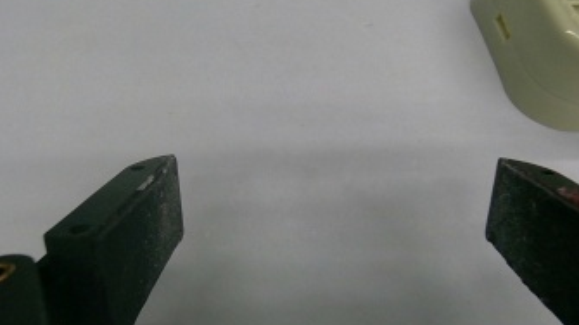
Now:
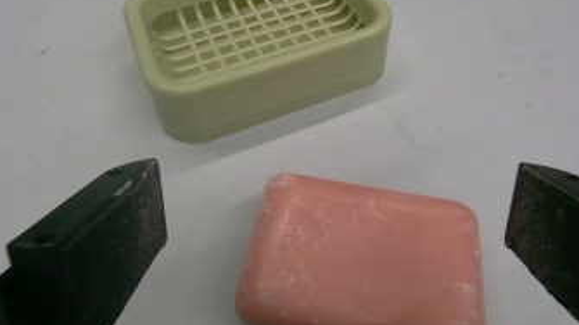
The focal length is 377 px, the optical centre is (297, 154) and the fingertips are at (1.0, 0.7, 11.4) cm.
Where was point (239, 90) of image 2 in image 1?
out of view
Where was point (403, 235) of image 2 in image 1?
out of view
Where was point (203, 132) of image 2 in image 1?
out of view
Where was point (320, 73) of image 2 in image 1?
out of view
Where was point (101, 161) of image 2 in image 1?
[435, 113]
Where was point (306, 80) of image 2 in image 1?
out of view
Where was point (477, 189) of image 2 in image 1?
out of view
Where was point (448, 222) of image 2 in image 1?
out of view
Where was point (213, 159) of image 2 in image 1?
out of view
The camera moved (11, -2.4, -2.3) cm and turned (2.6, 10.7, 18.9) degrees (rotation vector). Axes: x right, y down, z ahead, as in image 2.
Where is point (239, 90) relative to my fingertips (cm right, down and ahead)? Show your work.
In image 1: out of view, so can't triangulate
Estimated depth ≈ 16.4 cm
Right of the camera = (x - centre x) × depth / focal length = (239 - 297) × 16.4 / 377 = -2.5 cm
Down from the camera = (y - centre y) × depth / focal length = (90 - 154) × 16.4 / 377 = -2.8 cm
Offset = (right, down, depth) - fingertips = (-2.5, -2.8, 16.4) - (1.0, 0.7, 11.4) = (-3.5, -3.5, 5.0) cm
Would closing now pinch that exact spot? no
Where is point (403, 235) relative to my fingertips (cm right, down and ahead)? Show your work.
In image 1: out of view, so can't triangulate
Estimated depth ≈ 12.2 cm
Right of the camera = (x - centre x) × depth / focal length = (403 - 297) × 12.2 / 377 = 3.4 cm
Down from the camera = (y - centre y) × depth / focal length = (235 - 154) × 12.2 / 377 = 2.6 cm
Offset = (right, down, depth) - fingertips = (3.4, 2.6, 12.2) - (1.0, 0.7, 11.4) = (2.4, 1.9, 0.8) cm
Would closing now pinch that exact spot? no
